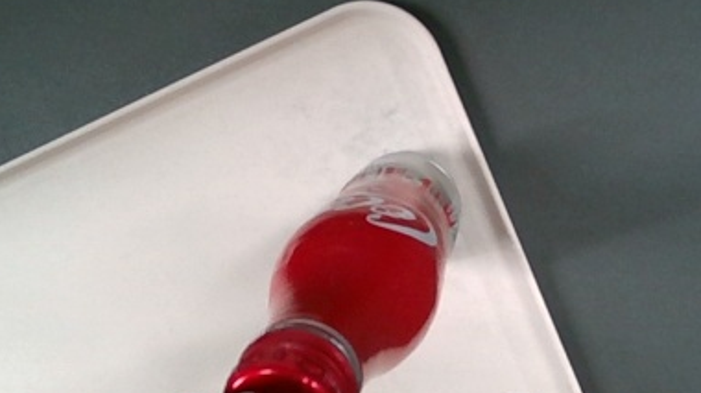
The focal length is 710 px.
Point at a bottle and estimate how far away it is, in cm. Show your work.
Position in the image: (358, 273)
Edges: (274, 277), (413, 346)
Span in the image = √((413 - 274)² + (346 - 277)²) = 155 px
Real span ≈ 4.4 cm
Distance = focal length × real span / span in the image = 710 × 4.4 / 155 = 20.2 cm
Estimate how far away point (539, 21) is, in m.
0.300
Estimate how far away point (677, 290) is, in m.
0.315
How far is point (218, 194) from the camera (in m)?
0.332
